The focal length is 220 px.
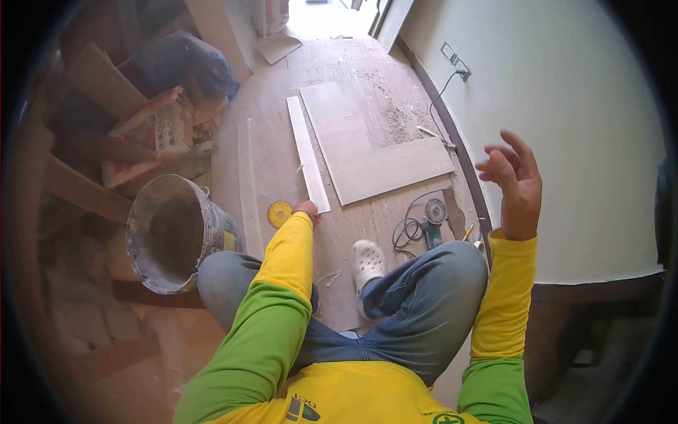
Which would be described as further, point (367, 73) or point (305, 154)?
point (367, 73)

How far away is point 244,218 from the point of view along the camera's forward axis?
750mm

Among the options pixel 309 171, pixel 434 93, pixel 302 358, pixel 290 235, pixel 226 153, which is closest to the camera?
pixel 302 358

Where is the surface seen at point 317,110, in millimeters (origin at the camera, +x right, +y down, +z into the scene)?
(-100, -454, 886)

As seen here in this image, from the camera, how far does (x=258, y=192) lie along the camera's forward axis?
0.778m

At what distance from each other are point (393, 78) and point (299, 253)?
3.528ft

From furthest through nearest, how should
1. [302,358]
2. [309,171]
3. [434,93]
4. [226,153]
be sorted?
[434,93] > [226,153] > [309,171] > [302,358]

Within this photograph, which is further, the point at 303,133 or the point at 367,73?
the point at 367,73

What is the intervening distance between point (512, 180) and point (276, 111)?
92.5 cm

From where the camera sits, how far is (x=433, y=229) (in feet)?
2.462

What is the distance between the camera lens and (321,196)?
670mm

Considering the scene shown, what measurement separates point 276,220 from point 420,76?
1132 millimetres

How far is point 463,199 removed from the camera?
34.53 inches

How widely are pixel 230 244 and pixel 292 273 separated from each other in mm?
363

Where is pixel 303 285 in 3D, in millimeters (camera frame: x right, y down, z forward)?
(-59, 115, 334)

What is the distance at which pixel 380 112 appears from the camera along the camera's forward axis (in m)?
0.929

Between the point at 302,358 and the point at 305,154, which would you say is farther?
the point at 305,154

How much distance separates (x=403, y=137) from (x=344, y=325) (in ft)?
2.658

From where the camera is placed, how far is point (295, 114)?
0.841 metres

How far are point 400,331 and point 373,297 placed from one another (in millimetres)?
245

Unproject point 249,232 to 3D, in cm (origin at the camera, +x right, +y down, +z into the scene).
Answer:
(-33.0, 6.6, 74.2)

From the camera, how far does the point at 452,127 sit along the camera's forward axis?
910 millimetres

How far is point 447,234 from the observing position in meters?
0.823
